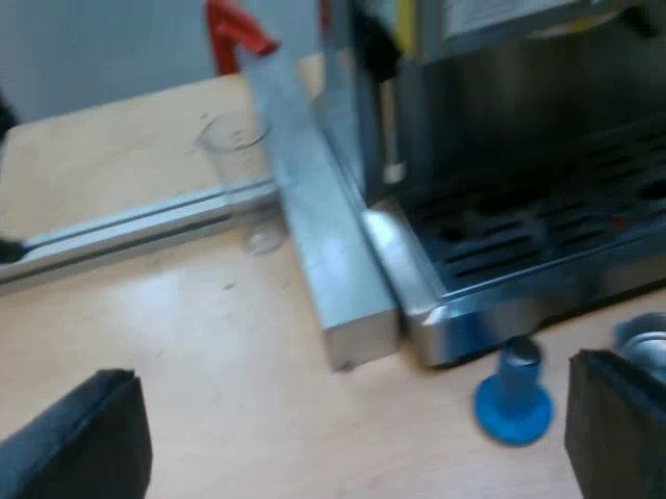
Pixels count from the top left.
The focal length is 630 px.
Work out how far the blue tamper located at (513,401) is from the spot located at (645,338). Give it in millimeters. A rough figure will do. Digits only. 104
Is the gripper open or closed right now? It's open
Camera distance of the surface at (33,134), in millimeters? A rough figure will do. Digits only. 730
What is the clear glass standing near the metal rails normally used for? It is normally used for holding drinks or other liquids.
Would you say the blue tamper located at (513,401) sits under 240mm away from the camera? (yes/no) no
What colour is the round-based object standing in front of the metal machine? Blue
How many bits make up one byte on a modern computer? Eight bits
